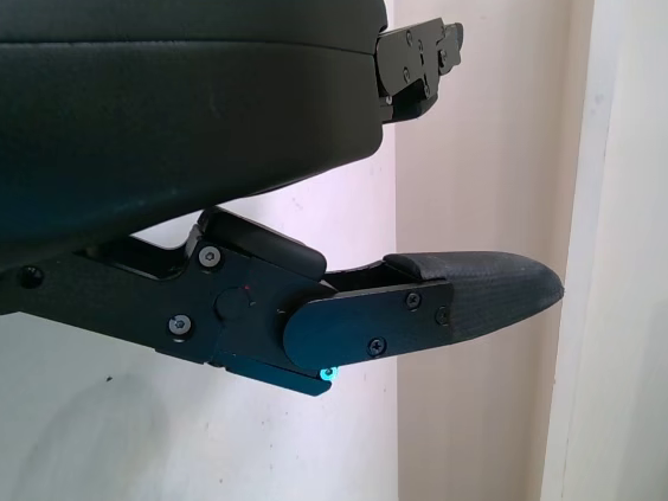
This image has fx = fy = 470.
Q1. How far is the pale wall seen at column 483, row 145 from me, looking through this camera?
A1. Approx. 53.3cm

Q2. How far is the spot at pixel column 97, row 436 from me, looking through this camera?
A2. Approx. 15.2cm

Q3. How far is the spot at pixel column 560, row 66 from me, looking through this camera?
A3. Approx. 48.7cm

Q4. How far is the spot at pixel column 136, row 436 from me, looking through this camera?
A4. Approx. 16.8cm

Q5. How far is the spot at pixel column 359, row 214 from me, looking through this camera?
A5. Approx. 42.4cm

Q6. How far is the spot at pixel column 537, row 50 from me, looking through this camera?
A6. Approx. 49.0cm

